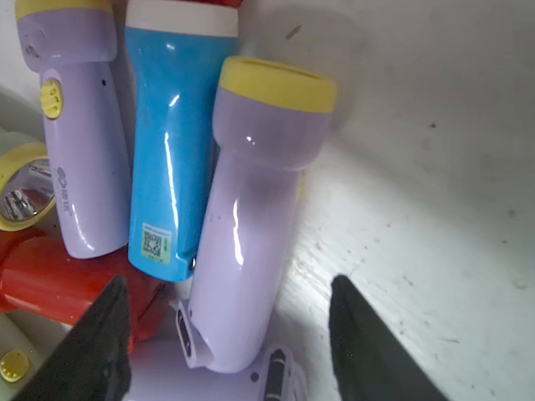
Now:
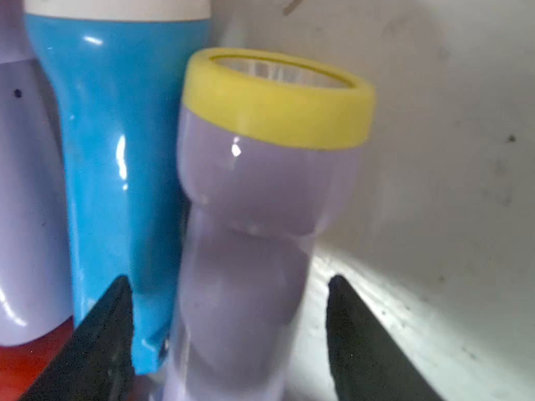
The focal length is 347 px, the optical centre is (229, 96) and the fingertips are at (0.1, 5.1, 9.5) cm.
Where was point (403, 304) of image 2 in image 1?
[362, 245]
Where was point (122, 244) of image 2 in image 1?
[172, 183]
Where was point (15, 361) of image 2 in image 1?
[81, 274]
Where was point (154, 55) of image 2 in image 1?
[203, 57]
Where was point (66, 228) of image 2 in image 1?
[131, 176]
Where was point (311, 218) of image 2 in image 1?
[298, 157]
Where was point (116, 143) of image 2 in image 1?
[175, 111]
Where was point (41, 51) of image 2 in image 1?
[132, 51]
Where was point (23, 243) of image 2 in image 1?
[100, 184]
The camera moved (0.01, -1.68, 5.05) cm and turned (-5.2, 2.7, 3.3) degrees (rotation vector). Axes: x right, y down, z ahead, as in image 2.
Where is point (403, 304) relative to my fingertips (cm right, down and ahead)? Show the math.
Match in image 1: (362, 245)
Lens distortion: small
Corrected for the turn = (362, 245) rotated by (5.2, -2.7, -3.3) degrees = (347, 200)
Shift in y = 200 - 304 = -104 px
Pixels from centre = 200 - 96 = 104 px
Depth = (focal length * move down - pixels from centre * move ahead) / shift = (347 * (-1.68) - 104 * 5.05) / (-104) = (-582.96 - 525.2) / (-104) = -1108.16 / (-104) = 10.7 cm
Right of the camera ≈ 5.4 cm
Down from the camera ≈ 6.0 cm
Offset = (right, down, depth) - fingertips = (5.4, 6.0, 10.7) - (0.1, 5.1, 9.5) = (5.3, 0.9, 1.2) cm
Would closing now pinch that exact spot? no
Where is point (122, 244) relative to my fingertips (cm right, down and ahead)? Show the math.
Match in image 1: (172, 183)
Lens distortion: small
Corrected for the turn = (172, 183) rotated by (5.2, -2.7, -3.3) degrees = (160, 154)
Shift in y = 154 - 244 = -90 px
Pixels from centre = 154 - 96 = 58 px
Depth = (focal length * move down - pixels from centre * move ahead) / shift = (347 * (-1.68) - 58 * 5.05) / (-90) = (-582.96 - 292.9) / (-90) = -875.86 / (-90) = 9.7 cm
Right of the camera ≈ -3.0 cm
Down from the camera ≈ 3.9 cm
Offset = (right, down, depth) - fingertips = (-3.0, 3.9, 9.7) - (0.1, 5.1, 9.5) = (-3.1, -1.2, 0.2) cm
Would closing now pinch that exact spot? maybe
